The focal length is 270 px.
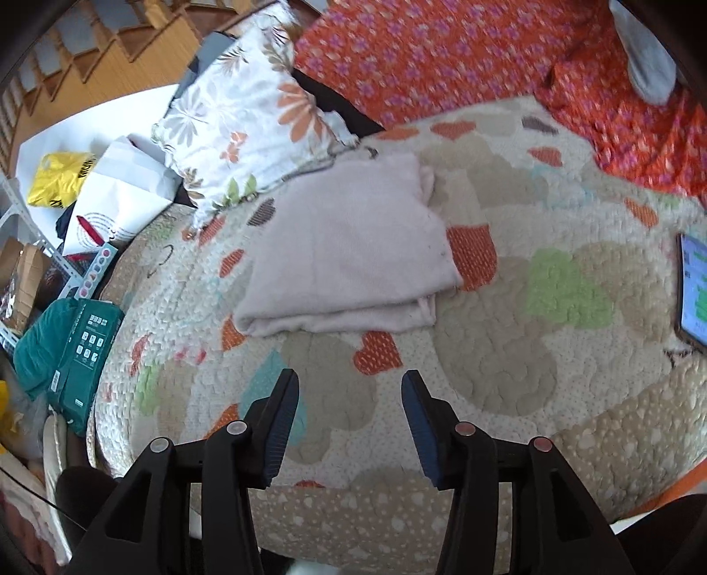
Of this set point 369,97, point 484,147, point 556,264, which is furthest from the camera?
point 369,97

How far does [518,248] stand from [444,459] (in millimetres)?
240

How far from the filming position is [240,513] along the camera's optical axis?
0.152 feet

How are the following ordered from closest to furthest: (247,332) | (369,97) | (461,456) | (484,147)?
1. (461,456)
2. (247,332)
3. (484,147)
4. (369,97)

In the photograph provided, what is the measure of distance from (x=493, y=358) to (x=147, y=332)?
1.886 ft

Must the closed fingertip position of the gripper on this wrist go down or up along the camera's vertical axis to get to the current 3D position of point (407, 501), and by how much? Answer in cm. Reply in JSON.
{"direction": "down", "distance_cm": 10.5}

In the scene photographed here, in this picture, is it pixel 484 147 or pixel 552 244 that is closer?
pixel 552 244

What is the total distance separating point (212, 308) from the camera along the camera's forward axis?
15.15 inches

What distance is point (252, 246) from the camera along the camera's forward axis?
44.1 cm

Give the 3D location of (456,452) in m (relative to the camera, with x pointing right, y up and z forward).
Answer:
(0.032, -0.044, 0.067)

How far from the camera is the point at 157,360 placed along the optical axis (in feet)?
1.181

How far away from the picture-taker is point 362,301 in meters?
0.235

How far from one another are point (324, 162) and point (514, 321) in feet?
1.549

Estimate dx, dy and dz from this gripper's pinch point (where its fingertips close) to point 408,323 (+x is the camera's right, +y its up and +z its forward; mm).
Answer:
(48, 20, 96)

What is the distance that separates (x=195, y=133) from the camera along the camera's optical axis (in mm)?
488

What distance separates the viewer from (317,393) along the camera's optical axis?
22.7 cm

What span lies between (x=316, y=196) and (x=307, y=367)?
22.8 centimetres

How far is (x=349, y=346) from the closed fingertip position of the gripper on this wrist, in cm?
11.3

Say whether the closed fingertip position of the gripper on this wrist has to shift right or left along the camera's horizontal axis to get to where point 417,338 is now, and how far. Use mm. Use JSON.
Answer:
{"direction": "right", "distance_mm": 56}

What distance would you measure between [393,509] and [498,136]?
1.699 ft

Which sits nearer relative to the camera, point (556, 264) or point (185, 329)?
point (556, 264)

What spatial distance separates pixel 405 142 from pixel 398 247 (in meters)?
0.313

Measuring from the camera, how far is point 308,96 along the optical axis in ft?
1.483

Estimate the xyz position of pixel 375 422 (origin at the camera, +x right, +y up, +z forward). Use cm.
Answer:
(2.0, -9.0, 19.4)

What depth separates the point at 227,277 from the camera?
421mm

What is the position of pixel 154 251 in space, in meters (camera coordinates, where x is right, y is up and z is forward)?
(-0.600, 0.161, 0.668)

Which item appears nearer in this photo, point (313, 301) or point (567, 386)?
point (567, 386)
